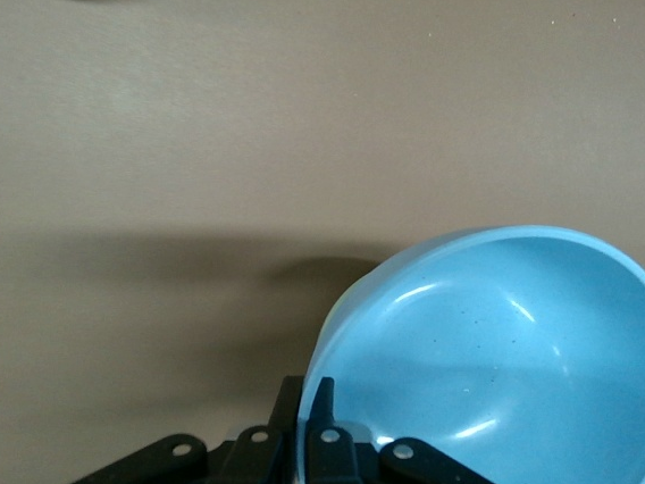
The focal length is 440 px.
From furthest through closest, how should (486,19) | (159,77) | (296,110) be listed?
1. (486,19)
2. (296,110)
3. (159,77)

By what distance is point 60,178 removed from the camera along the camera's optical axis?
23.8 centimetres

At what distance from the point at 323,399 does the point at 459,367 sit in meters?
0.057

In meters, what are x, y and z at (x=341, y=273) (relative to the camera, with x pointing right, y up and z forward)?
(0.012, -0.020, 0.290)

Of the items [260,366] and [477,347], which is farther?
[260,366]

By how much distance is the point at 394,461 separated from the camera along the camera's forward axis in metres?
0.106

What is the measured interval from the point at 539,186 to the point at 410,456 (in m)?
0.272

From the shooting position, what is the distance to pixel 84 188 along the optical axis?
0.794 feet

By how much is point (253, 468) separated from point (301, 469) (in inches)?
0.77

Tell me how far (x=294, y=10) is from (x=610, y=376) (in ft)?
0.786

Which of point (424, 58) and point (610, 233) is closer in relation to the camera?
point (424, 58)

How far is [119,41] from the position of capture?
0.767 feet

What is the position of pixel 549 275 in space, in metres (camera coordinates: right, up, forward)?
(0.078, -0.012, 0.149)

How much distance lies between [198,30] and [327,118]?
0.087 metres

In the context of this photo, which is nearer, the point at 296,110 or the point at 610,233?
the point at 296,110

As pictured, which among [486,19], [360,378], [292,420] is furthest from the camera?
[486,19]

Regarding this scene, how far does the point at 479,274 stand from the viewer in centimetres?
15.5

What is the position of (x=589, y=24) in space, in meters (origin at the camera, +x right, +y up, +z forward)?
(0.192, 0.156, 0.307)

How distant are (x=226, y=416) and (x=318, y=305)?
0.094 m

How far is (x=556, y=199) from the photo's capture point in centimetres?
32.6

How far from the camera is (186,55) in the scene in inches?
9.58

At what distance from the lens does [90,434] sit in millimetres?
267

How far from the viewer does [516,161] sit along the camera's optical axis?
311mm
